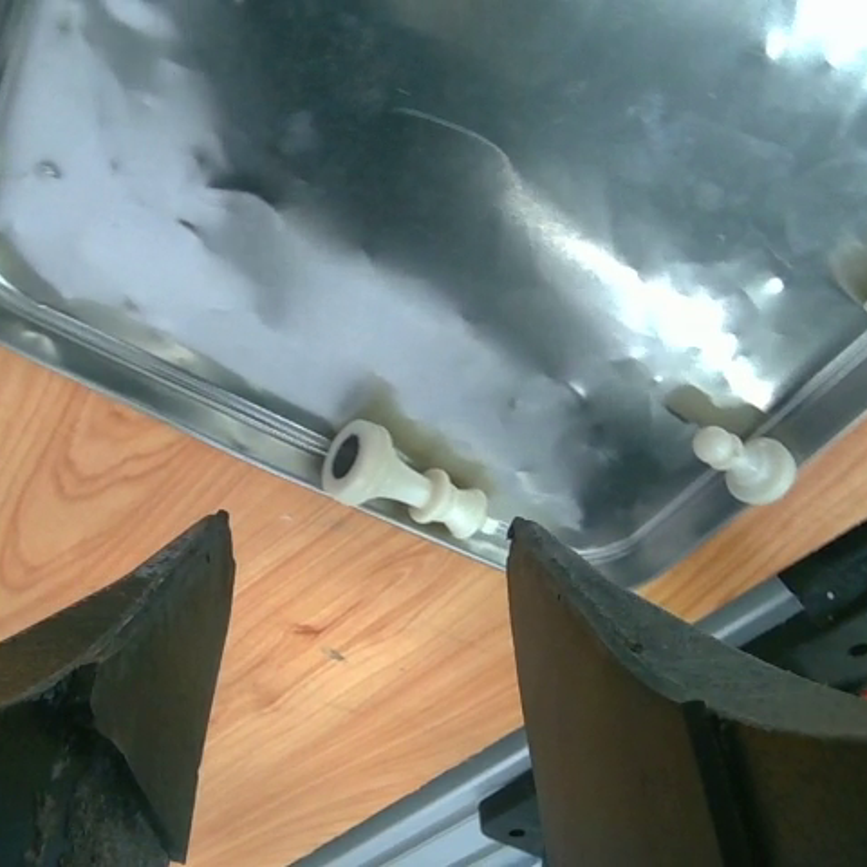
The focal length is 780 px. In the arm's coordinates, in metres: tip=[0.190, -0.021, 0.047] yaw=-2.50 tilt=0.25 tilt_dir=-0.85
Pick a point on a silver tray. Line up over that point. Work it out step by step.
Silver tray: at (513, 226)
Where the gripper would land: (373, 427)
Offset right in the image: about 0.026 m
Offset up in the image: about 0.045 m
Image right, in the arm's axes = (cos(yaw), sin(yaw)) = (cos(-2.50), sin(-2.50)) = (-0.801, -0.598)
Image up, in the arm's axes = (-sin(yaw), cos(yaw)) = (0.598, -0.801)
Move = offset right * image right + offset up * image up = 0.026 * (-0.801, -0.598) + 0.045 * (0.598, -0.801) = (0.006, -0.052) m
Goal = tip + move = (0.190, -0.021) + (0.006, -0.052) = (0.196, -0.073) m
Distance to move = sqrt(0.006^2 + (-0.052)^2) = 0.052 m
Lined up before the move (within 0.02 m)? 0.052 >= 0.02, so no
